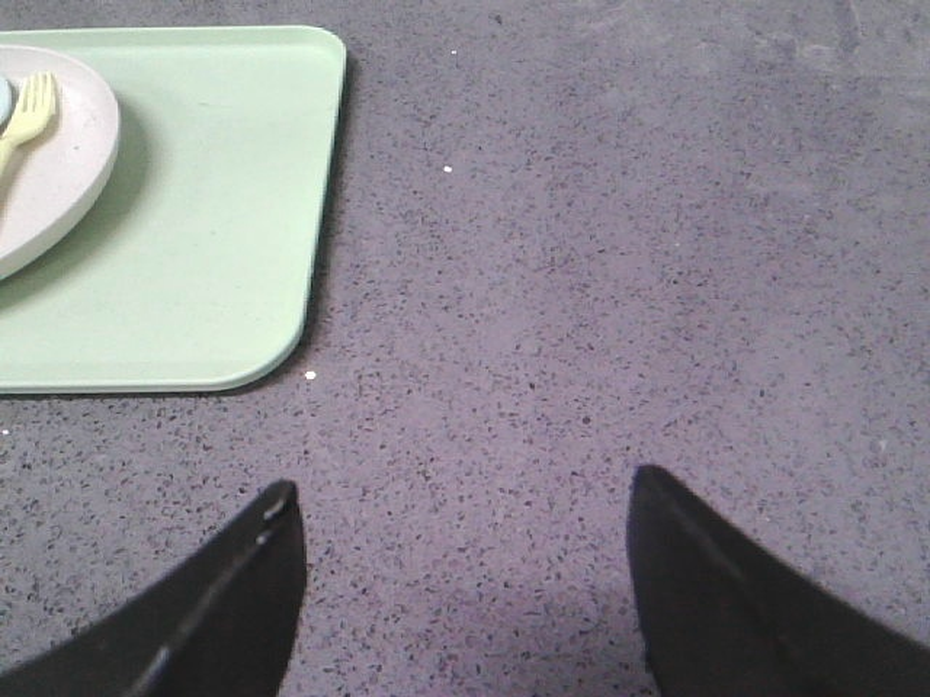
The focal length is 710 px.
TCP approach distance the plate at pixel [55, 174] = 29 centimetres
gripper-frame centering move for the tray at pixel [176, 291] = 14 centimetres to the left, 3 centimetres down
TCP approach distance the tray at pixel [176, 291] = 22 centimetres
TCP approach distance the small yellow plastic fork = 33 centimetres
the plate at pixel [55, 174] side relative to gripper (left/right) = Left
